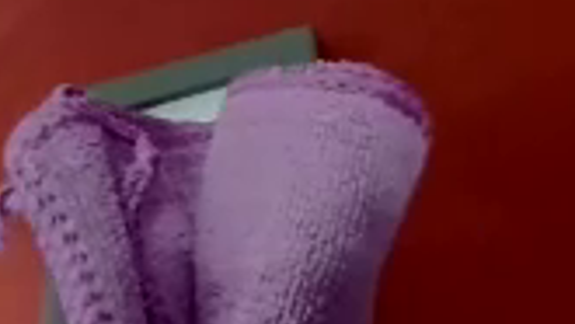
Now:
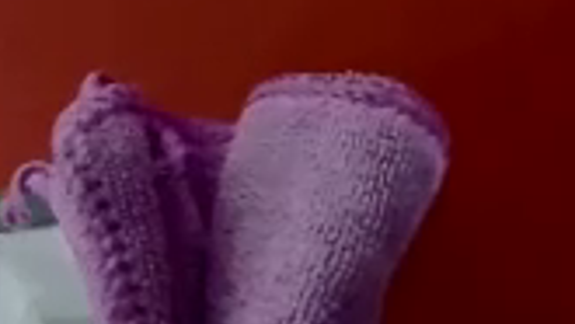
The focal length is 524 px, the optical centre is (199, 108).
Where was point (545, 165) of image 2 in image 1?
[557, 74]
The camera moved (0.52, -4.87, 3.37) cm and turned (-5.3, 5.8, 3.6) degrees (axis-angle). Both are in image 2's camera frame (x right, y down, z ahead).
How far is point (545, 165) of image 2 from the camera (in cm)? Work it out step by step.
In image 1: (557, 74)
Lens distortion: too large to triangulate
Depth by eye ≈ 12.9 cm
